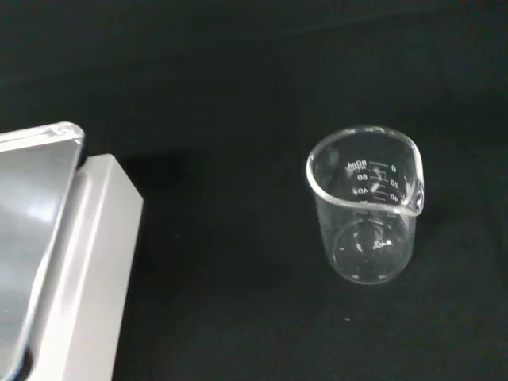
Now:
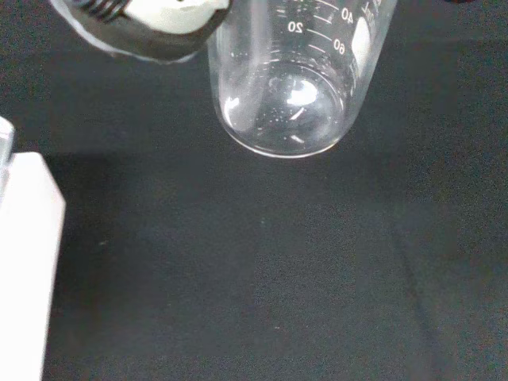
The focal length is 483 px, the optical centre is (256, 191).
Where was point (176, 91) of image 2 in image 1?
[248, 83]
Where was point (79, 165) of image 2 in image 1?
[158, 163]
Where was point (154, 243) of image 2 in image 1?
[224, 234]
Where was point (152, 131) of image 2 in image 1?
[225, 125]
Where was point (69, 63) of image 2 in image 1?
[151, 67]
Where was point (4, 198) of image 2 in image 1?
[78, 199]
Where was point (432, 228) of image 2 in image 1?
out of view
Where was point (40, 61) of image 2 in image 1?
[126, 69]
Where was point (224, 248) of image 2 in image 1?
[292, 237]
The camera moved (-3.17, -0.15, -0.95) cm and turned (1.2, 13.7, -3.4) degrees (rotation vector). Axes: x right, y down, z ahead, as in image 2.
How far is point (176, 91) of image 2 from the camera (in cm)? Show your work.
Match in image 1: (248, 83)
Lens distortion: small
Corrected for the turn = (248, 83) rotated by (-1.2, -13.7, 3.4) degrees = (137, 87)
Disparity in x = 137 - 176 = -39 px
Pixels from centre = 137 - 256 = -119 px
Depth = (focal length * move right - pixels from centre * move ahead) / disparity = (483 * (-3.17) - (-119) * (-0.95)) / (-39) = (-1531.11 - 113.05) / (-39) = -1644.16 / (-39) = 42.2 cm
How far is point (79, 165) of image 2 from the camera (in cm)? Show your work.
Match in image 1: (158, 163)
Lens distortion: small
Corrected for the turn = (158, 163) rotated by (-1.2, -13.7, 3.4) degrees = (31, 161)
Disparity in x = 31 - 79 = -48 px
Pixels from centre = 31 - 256 = -225 px
Depth = (focal length * move right - pixels from centre * move ahead) / disparity = (483 * (-3.17) - (-225) * (-0.95)) / (-48) = (-1531.11 - 213.75) / (-48) = -1744.86 / (-48) = 36.4 cm
